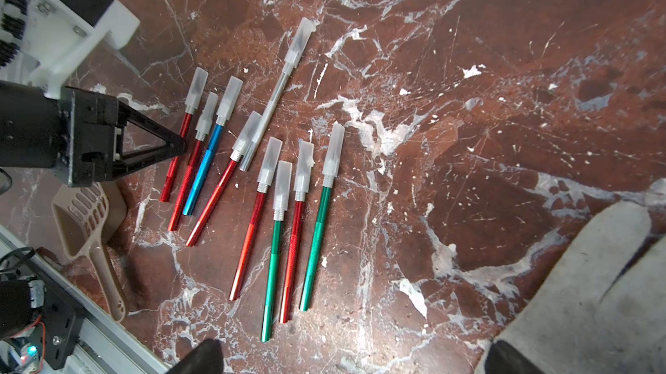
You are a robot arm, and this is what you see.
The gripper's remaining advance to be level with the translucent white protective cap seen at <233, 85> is 23 cm.
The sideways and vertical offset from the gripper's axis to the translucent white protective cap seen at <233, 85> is 12 cm left and 6 cm up.
